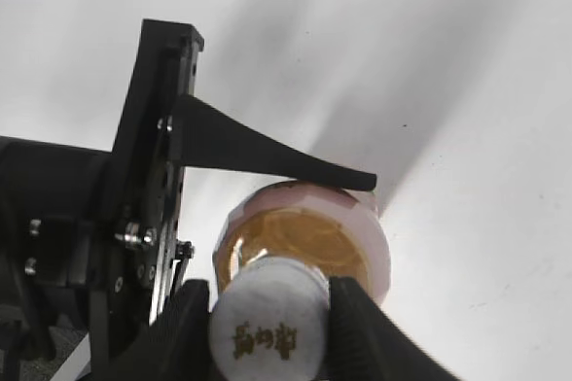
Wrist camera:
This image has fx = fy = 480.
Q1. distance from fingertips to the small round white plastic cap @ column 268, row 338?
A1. 11 mm.

